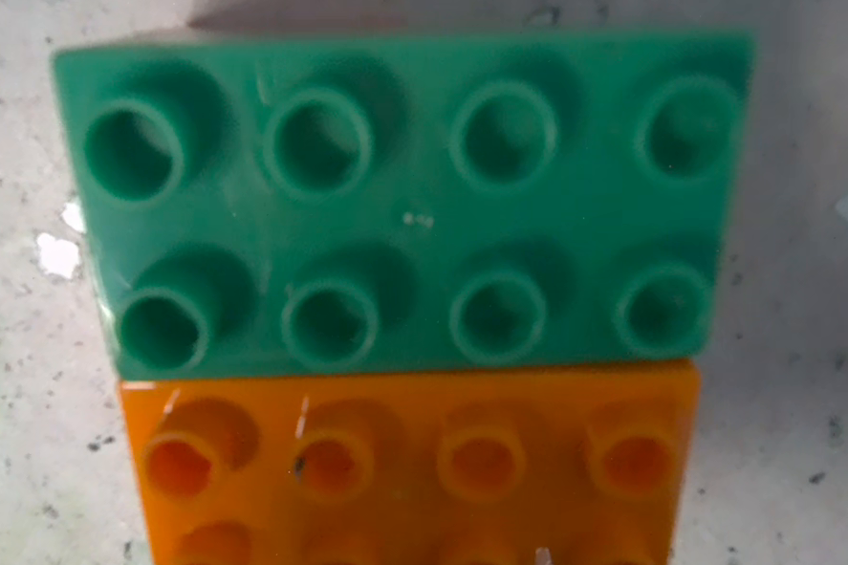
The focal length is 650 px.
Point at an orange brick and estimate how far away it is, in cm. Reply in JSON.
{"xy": [336, 497], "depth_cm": 7.0}
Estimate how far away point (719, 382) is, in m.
0.11
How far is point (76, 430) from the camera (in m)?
0.12
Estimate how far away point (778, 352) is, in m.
0.11
